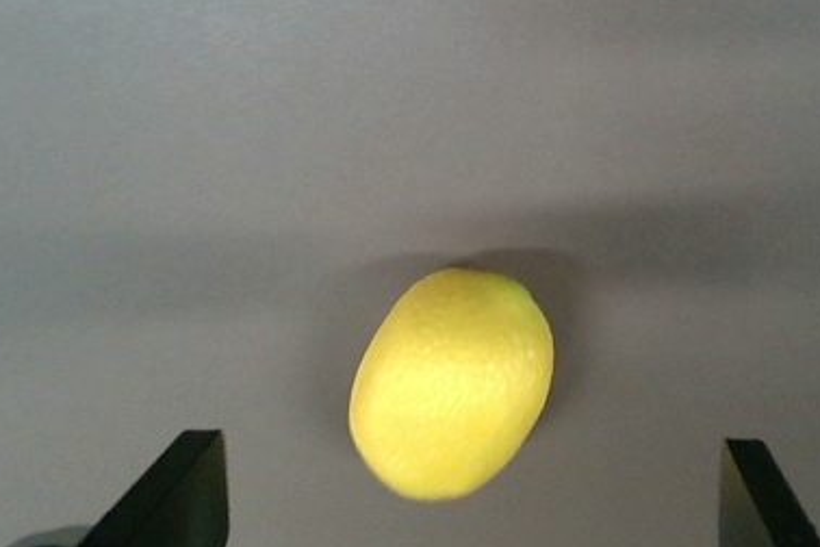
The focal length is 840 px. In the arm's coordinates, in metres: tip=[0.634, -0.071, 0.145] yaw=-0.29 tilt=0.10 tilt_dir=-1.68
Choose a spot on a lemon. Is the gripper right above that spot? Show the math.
Lemon: pixel (450, 389)
Going straight down, the gripper lands at: (489, 281)
Offset right in the image ~ -0.013 m
Offset up in the image ~ -0.029 m
Image right, in the arm's axes = (cos(yaw), sin(yaw)) = (cos(-0.29), sin(-0.29)) = (0.958, -0.286)
Image up, in the arm's axes = (-sin(yaw), cos(yaw)) = (0.286, 0.958)
Move = offset right * image right + offset up * image up = -0.013 * (0.958, -0.286) + (-0.029) * (0.286, 0.958) = (-0.021, -0.024) m
Target = tip + move = (0.634, -0.071) + (-0.021, -0.024) = (0.613, -0.095) m
Length of the move = sqrt((-0.021)**2 + (-0.024)**2) = 0.032 m
Lined up (within 0.02 m)? 0.032 >= 0.02, so no
